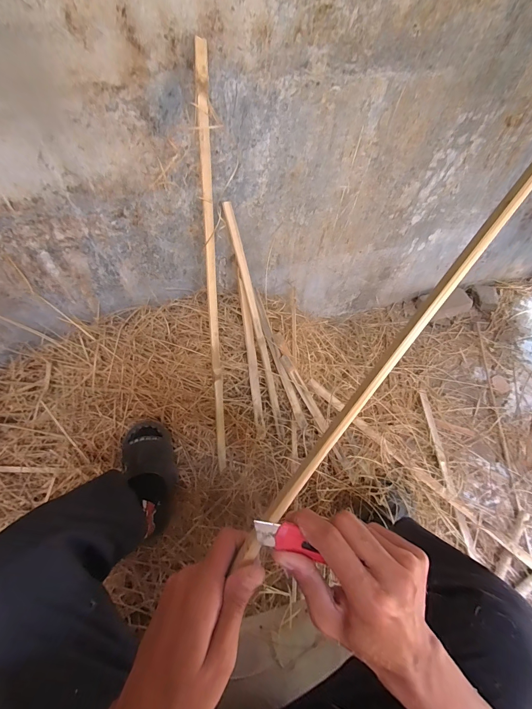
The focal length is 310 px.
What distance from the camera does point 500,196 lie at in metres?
0.98

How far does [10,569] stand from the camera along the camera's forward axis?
0.34 meters

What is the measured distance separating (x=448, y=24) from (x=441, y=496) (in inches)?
41.74

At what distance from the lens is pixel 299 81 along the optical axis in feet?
1.97

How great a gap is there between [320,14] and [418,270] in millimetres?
861

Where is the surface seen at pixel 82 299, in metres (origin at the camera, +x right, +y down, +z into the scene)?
(-0.500, -0.149, 0.857)

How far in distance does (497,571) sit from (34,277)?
4.526ft

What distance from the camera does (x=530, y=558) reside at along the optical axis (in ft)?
2.65

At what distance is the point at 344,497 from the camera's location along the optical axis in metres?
0.88

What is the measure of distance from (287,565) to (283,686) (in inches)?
18.24

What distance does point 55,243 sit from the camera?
28.04 inches

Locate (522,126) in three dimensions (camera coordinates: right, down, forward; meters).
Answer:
(0.662, -0.589, 0.812)

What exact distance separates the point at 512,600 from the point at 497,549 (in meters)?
0.60

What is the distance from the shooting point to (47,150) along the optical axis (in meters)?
0.58

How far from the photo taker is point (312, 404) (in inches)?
35.76

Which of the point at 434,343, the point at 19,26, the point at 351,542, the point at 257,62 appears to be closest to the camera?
the point at 351,542

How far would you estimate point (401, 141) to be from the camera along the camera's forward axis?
75.8 centimetres

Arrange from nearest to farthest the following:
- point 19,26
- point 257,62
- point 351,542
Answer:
point 351,542
point 19,26
point 257,62

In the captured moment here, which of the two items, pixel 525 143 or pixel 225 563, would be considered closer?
pixel 225 563

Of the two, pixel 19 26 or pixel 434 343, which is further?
pixel 434 343

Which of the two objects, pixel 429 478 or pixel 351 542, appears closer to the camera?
pixel 351 542

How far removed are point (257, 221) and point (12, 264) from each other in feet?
1.92

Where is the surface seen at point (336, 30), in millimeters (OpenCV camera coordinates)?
(124, -571, 555)
